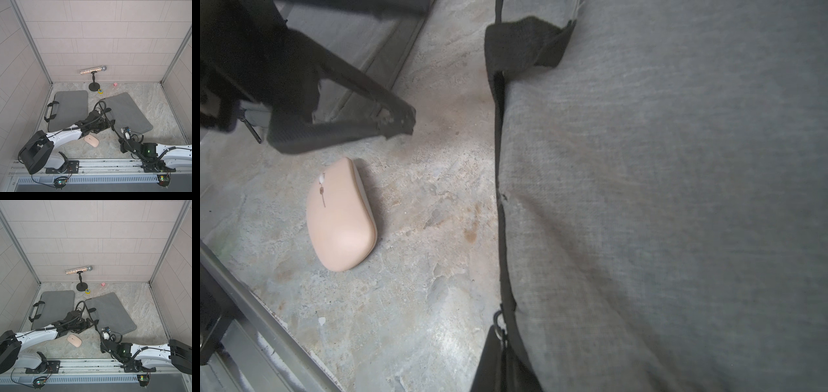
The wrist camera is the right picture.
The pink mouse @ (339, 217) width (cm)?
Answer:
6.0 centimetres
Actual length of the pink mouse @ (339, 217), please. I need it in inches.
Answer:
3.7 inches
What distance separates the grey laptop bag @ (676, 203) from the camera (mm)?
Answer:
110 millimetres
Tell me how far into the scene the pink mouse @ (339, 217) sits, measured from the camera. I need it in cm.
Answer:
18.7 centimetres
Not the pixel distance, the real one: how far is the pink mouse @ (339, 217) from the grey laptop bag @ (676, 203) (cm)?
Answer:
24.1 centimetres
